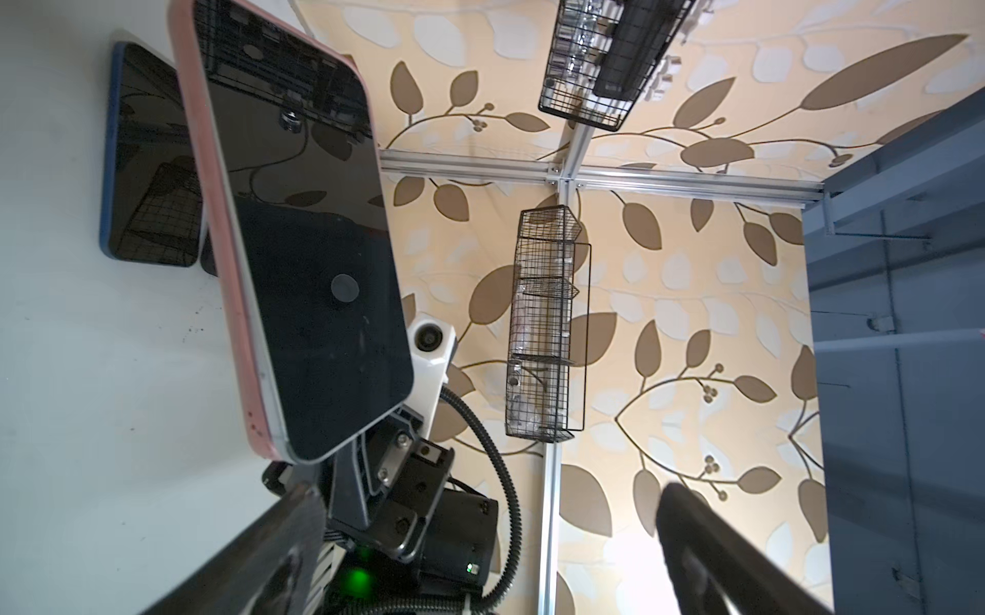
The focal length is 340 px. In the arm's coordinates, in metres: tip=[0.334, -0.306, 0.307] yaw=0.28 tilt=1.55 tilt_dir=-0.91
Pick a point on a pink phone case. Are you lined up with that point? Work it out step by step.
Pink phone case: pixel (213, 213)
Going straight down, the gripper lands: left of the image
Error right in the image ≈ 0.073 m
Error up in the image ≈ -0.025 m
Image right, in the arm's axes = (cos(yaw), sin(yaw)) = (cos(0.28), sin(0.28)) = (0.961, 0.276)
Image up, in the arm's axes = (-sin(yaw), cos(yaw)) = (-0.276, 0.961)
Move = error right × image right + error up × image up = 0.073 × (0.961, 0.276) + (-0.025) × (-0.276, 0.961) = (0.077, -0.004) m
Goal = tip + move = (0.334, -0.306) + (0.077, -0.004) = (0.411, -0.310) m
Length of the move = √(0.077² + (-0.004)²) = 0.077 m
Lined up (within 0.02 m)? 0.077 ≥ 0.02, so no
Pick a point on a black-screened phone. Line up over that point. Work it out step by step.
Black-screened phone: pixel (299, 255)
Going straight down, the gripper lands: left of the image
Error right in the image ≈ 0.062 m
Error up in the image ≈ -0.042 m
Image right, in the arm's axes = (cos(yaw), sin(yaw)) = (cos(0.28), sin(0.28)) = (0.961, 0.276)
Image up, in the arm's axes = (-sin(yaw), cos(yaw)) = (-0.276, 0.961)
Move = error right × image right + error up × image up = 0.062 × (0.961, 0.276) + (-0.042) × (-0.276, 0.961) = (0.071, -0.023) m
Goal = tip + move = (0.334, -0.306) + (0.071, -0.023) = (0.405, -0.329) m
Length of the move = √(0.071² + (-0.023)²) = 0.075 m
Lined up before the move (within 0.02 m)? 0.075 ≥ 0.02, so no
